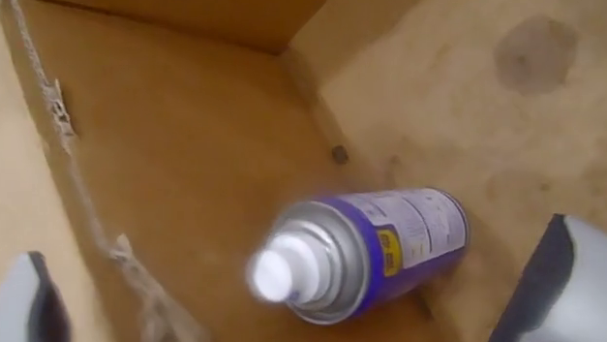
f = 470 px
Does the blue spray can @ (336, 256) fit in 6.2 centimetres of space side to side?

yes

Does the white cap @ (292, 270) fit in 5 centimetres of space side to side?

yes

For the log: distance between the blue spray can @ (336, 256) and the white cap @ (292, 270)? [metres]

0.015 metres

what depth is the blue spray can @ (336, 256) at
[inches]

5.8 inches

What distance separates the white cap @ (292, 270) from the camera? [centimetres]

14.7 centimetres

